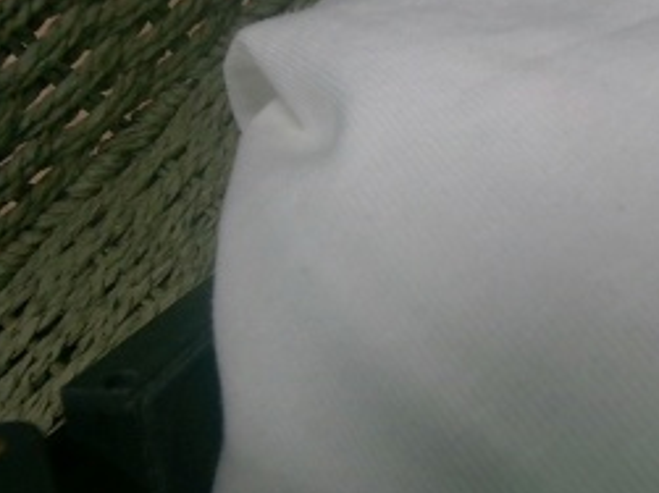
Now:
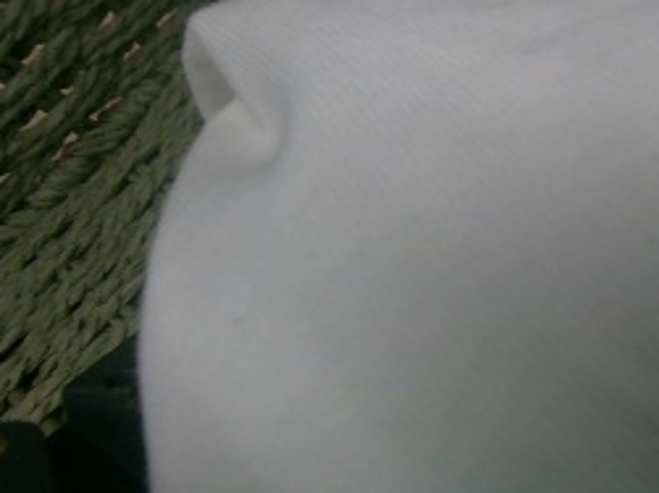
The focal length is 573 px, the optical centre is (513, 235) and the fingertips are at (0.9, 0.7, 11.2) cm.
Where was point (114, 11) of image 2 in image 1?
[151, 22]
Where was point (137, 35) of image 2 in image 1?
[171, 43]
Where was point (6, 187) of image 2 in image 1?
[49, 179]
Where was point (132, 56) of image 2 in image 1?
[165, 62]
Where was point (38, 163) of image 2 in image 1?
[77, 158]
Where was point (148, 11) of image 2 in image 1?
[181, 22]
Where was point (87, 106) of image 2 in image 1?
[124, 106]
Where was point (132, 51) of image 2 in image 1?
[165, 57]
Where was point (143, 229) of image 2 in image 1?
[172, 218]
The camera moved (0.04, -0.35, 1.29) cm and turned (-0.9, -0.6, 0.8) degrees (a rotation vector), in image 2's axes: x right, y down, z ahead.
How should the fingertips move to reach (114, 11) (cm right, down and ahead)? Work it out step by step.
In image 1: (151, 22)
Lens distortion: small
Without the rotation = (151, 22) rotated by (0.9, 0.6, -0.8) degrees = (154, 18)
Parallax in x = 154 - 114 = 40 px
Pixels from centre = 154 - 513 = -359 px
Depth = (focal length * move right - pixels from centre * move ahead) / parallax = (573 * 0.04 - (-359) * 1.29) / 40 = (22.92 - (-463.11)) / 40 = 486.03 / 40 = 12.2 cm
Right of the camera = (x - centre x) * depth / focal length = (114 - 513) * 12.2 / 573 = -8.5 cm
Down from the camera = (y - centre y) * depth / focal length = (11 - 235) * 12.2 / 573 = -4.8 cm
From the fingertips = (right, down, depth) - fingertips = (-8.5, -4.8, 12.2) - (0.9, 0.7, 11.2) = (-9.4, -5.5, 1.0) cm
Between the fingers? no
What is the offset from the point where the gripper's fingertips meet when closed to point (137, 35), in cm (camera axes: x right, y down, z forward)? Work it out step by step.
In image 1: (171, 43)
Lens distortion: small
Without the rotation = (171, 43) rotated by (0.9, 0.6, -0.8) degrees = (175, 39)
Parallax in x = 175 - 137 = 38 px
Pixels from centre = 175 - 513 = -338 px
Depth = (focal length * move right - pixels from centre * move ahead) / parallax = (573 * 0.04 - (-338) * 1.29) / 38 = (22.92 - (-436.02)) / 38 = 458.94 / 38 = 12.1 cm
Right of the camera = (x - centre x) * depth / focal length = (137 - 513) * 12.1 / 573 = -7.9 cm
Down from the camera = (y - centre y) * depth / focal length = (35 - 235) * 12.1 / 573 = -4.2 cm
From the fingertips = (right, down, depth) - fingertips = (-7.9, -4.2, 12.1) - (0.9, 0.7, 11.2) = (-8.8, -4.9, 0.9) cm
Between the fingers? no
